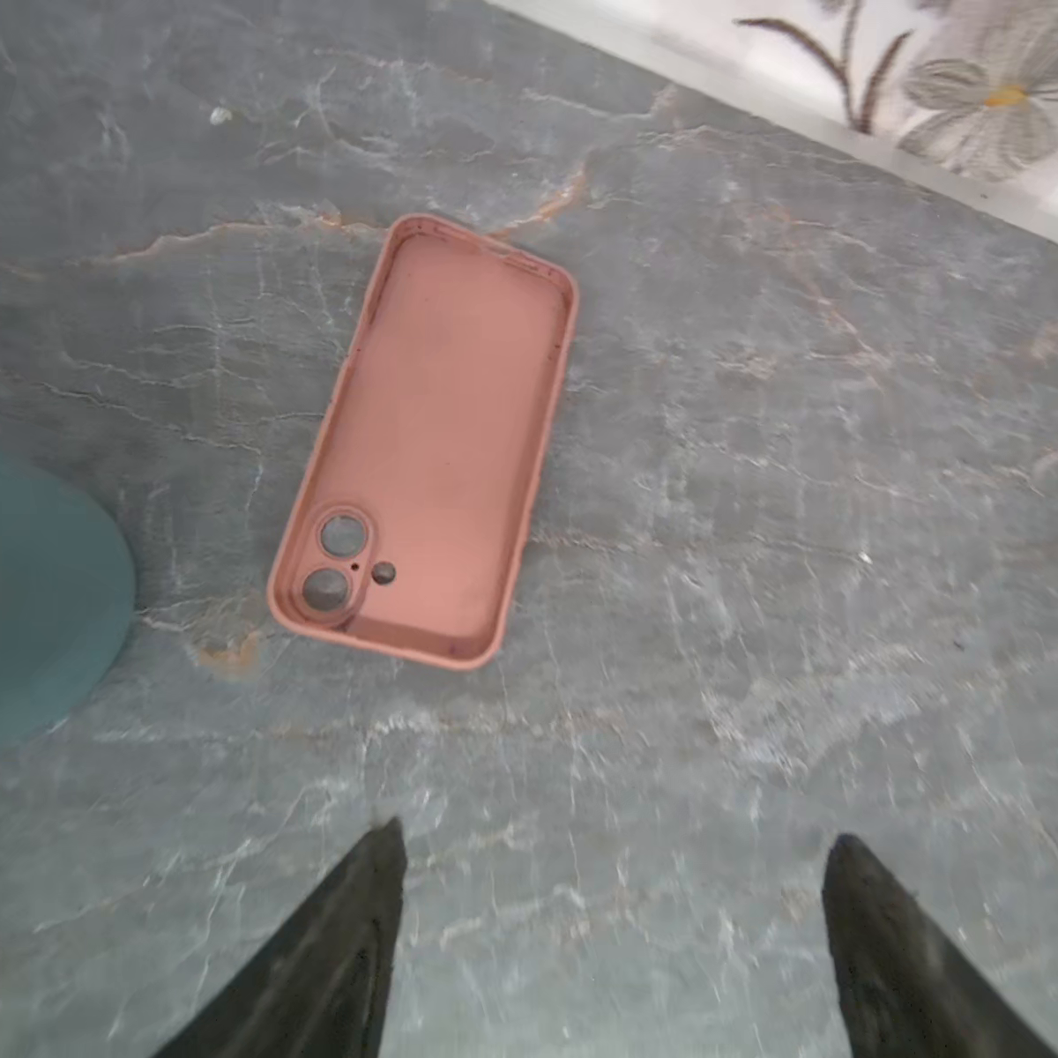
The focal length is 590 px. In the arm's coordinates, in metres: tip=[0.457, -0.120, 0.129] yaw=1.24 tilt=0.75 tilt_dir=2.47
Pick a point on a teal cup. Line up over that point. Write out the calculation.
Teal cup: pixel (22, 587)
Going straight down, the gripper lands at: (507, 759)
Gap right in the image ~ -0.115 m
Gap up in the image ~ 0.046 m
Image right, in the arm's axes = (cos(yaw), sin(yaw)) = (cos(1.24), sin(1.24)) = (0.325, 0.946)
Image up, in the arm's axes = (-sin(yaw), cos(yaw)) = (-0.946, 0.325)
Move = gap right * image right + gap up * image up = -0.115 * (0.325, 0.946) + 0.046 * (-0.946, 0.325) = (-0.081, -0.094) m
Goal = tip + move = (0.457, -0.120) + (-0.081, -0.094) = (0.376, -0.214) m
Distance to move = sqrt((-0.081)**2 + (-0.094)**2) = 0.124 m
Lined up before moving (within 0.02 m)? 0.124 >= 0.02, so no
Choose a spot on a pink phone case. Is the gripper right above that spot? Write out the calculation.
Pink phone case: pixel (429, 439)
Going straight down, the gripper lands at: (507, 759)
Gap right in the image ~ -0.032 m
Gap up in the image ~ 0.105 m
Image right, in the arm's axes = (cos(yaw), sin(yaw)) = (cos(1.24), sin(1.24)) = (0.325, 0.946)
Image up, in the arm's axes = (-sin(yaw), cos(yaw)) = (-0.946, 0.325)
Move = gap right * image right + gap up * image up = -0.032 * (0.325, 0.946) + 0.105 * (-0.946, 0.325) = (-0.110, 0.004) m
Goal = tip + move = (0.457, -0.120) + (-0.110, 0.004) = (0.347, -0.116) m
Distance to move = sqrt((-0.110)**2 + 0.004**2) = 0.110 m
Lined up (within 0.02 m)? 0.110 >= 0.02, so no
